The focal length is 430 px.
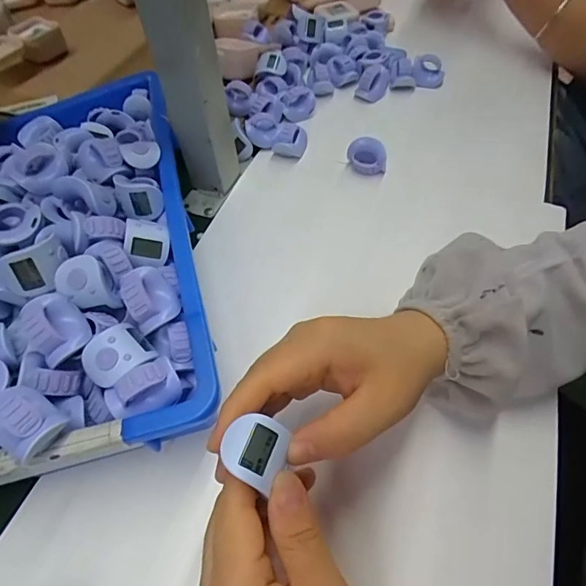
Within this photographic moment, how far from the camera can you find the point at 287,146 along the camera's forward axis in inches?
17.83

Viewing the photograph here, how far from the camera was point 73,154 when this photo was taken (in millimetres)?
370

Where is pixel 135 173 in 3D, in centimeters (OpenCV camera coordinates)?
(-12.8, -9.7, 35.3)

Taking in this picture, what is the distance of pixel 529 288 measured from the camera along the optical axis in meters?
0.263

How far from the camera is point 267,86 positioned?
514mm

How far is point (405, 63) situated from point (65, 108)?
0.391 m

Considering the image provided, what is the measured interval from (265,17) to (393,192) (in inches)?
13.44

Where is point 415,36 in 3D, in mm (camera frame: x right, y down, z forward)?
(194, -405, 688)

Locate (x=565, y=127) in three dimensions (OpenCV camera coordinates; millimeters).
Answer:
(439, -267, 699)

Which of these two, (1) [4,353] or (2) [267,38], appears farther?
(2) [267,38]

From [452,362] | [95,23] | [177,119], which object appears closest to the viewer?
[452,362]

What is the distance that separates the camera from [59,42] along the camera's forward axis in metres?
0.606

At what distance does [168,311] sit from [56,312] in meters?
0.065

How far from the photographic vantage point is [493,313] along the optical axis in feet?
0.788

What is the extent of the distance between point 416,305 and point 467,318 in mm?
33

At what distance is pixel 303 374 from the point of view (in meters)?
0.214

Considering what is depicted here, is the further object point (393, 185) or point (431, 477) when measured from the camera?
point (393, 185)

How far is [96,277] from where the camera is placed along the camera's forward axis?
0.888 feet

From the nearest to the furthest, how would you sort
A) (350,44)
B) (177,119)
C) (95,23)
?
(177,119) → (350,44) → (95,23)

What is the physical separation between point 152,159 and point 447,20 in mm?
584

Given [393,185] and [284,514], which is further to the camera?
[393,185]

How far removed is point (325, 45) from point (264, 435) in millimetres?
531

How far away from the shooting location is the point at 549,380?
0.274 m
